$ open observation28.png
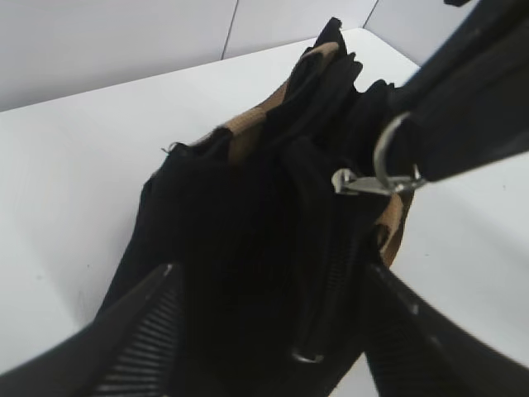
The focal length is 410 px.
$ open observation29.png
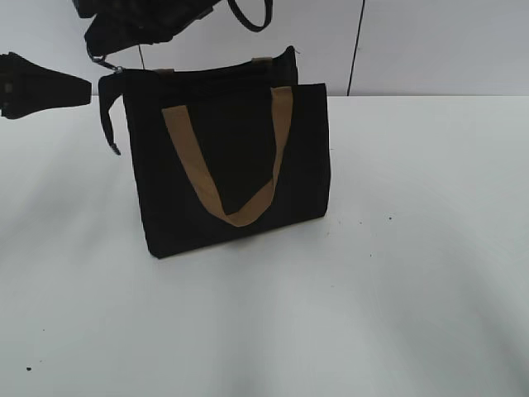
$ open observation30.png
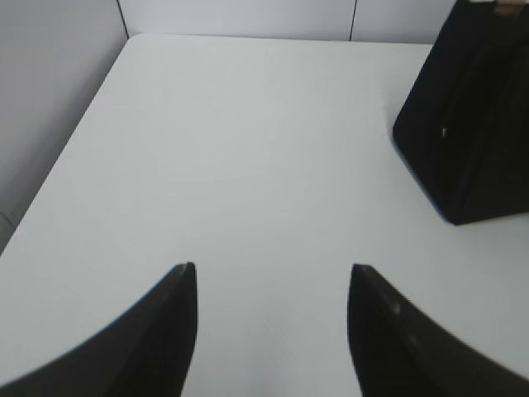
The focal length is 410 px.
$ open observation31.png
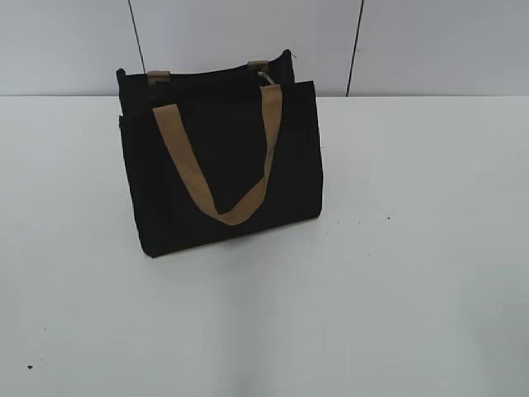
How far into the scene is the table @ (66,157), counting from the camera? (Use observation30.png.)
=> 0.496 metres
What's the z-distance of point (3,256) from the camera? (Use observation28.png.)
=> 0.303 metres
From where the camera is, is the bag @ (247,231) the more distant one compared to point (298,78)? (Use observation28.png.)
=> no
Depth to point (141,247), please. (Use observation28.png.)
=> 0.197 metres
